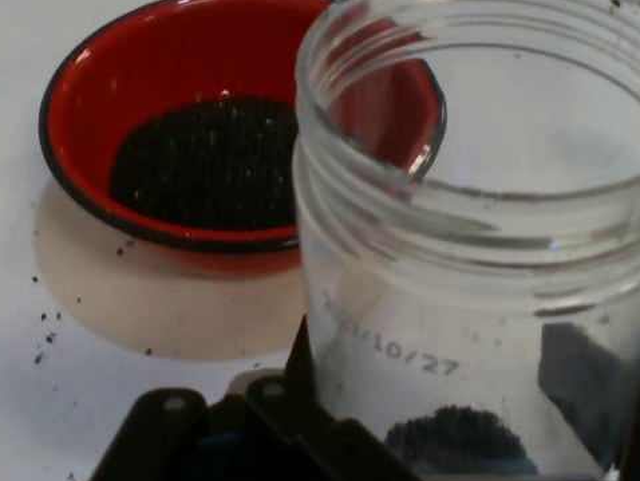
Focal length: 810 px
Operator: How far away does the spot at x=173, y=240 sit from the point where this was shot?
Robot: Roughly 264 mm.
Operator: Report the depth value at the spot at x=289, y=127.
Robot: Roughly 379 mm.
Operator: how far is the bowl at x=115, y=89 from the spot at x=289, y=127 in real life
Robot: Roughly 82 mm.
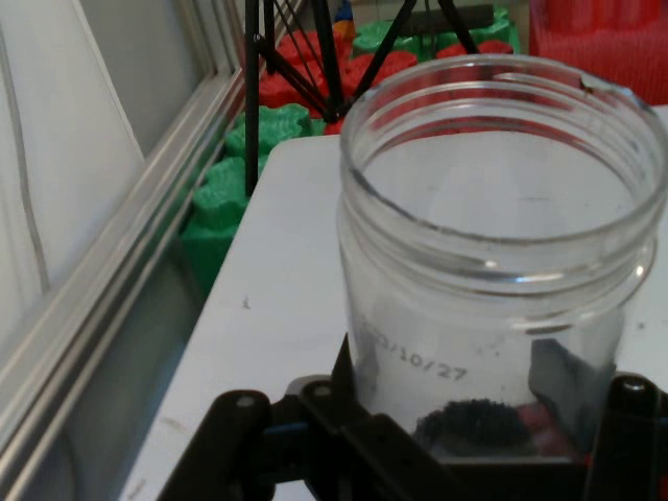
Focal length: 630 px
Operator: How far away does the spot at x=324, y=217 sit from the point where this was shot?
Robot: Roughly 651 mm.
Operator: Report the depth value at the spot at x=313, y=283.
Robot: Roughly 574 mm.
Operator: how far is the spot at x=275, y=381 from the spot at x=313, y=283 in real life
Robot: Roughly 113 mm.
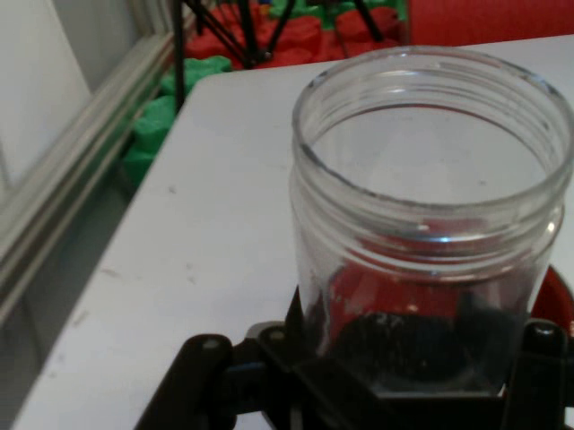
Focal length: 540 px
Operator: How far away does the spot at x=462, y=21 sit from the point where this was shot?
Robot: Roughly 797 mm.
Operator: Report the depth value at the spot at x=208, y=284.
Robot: Roughly 472 mm.
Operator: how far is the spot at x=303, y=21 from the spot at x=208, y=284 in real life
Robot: Roughly 760 mm.
